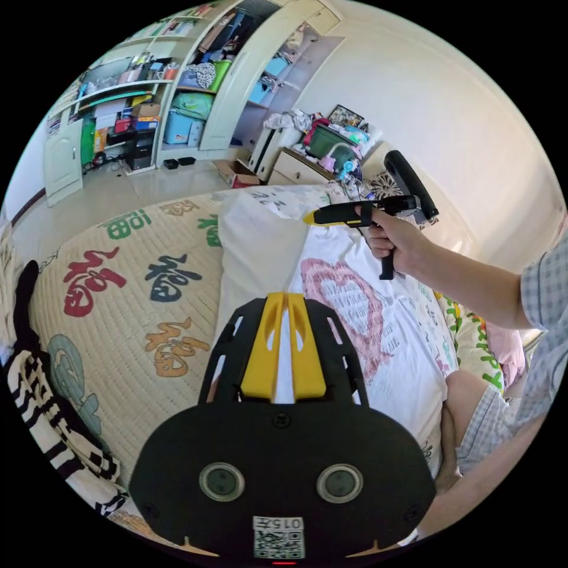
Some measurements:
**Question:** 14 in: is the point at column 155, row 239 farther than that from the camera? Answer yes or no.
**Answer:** No

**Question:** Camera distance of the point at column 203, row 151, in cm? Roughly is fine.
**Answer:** About 133 cm

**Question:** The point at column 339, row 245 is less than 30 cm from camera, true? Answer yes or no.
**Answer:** No

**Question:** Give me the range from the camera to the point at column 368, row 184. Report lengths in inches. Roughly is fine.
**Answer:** About 43 in

